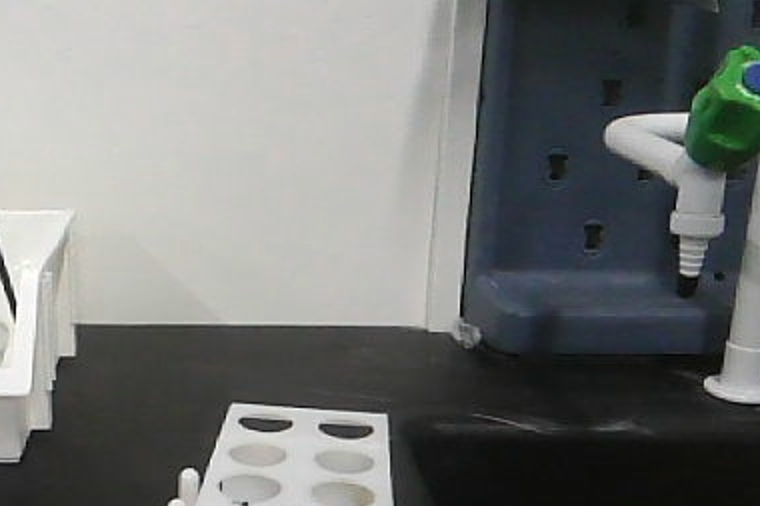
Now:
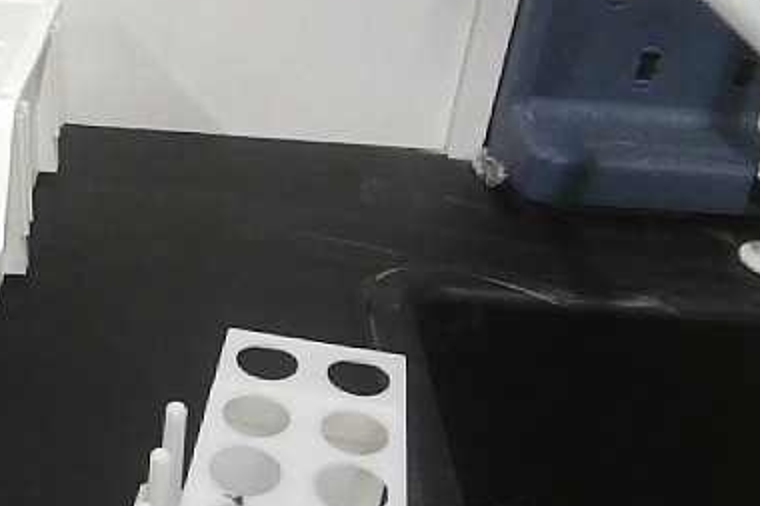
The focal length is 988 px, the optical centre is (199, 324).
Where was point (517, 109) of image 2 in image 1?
[482, 279]
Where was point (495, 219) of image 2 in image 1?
[475, 372]
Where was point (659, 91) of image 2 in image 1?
[607, 257]
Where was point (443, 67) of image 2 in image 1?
[413, 252]
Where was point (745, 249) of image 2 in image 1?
[708, 381]
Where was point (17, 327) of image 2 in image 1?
[42, 468]
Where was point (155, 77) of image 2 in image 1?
[160, 277]
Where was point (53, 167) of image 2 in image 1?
[71, 352]
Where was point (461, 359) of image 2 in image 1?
[459, 492]
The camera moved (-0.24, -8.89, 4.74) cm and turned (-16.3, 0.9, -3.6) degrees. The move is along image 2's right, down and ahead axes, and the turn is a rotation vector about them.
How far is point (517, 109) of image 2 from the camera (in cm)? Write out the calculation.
In image 1: (482, 279)
Lens distortion: small
Without the rotation = (482, 279) rotated by (16.3, -0.9, 3.6) degrees = (491, 6)
Parallax in y = 6 − 109 = -103 px
Pixels from centre = 6 − 324 = -318 px
Depth = (focal length × move down − pixels from centre × move ahead) ÷ parallax = (988 × (-8.89) − (-318) × 4.74) ÷ (-103) = (-8783.32 − (-1507.32)) ÷ (-103) = -7276 ÷ (-103) = 70.6 cm
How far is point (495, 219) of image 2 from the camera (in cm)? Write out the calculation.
In image 1: (475, 372)
Lens distortion: small
Without the rotation = (475, 372) rotated by (16.3, -0.9, 3.6) degrees = (470, 105)
Parallax in y = 105 − 219 = -114 px
Pixels from centre = 105 − 324 = -219 px
Depth = (focal length × move down − pixels from centre × move ahead) ÷ parallax = (988 × (-8.89) − (-219) × 4.74) ÷ (-114) = (-8783.32 − (-1038.06)) ÷ (-114) = -7745.26 ÷ (-114) = 67.9 cm
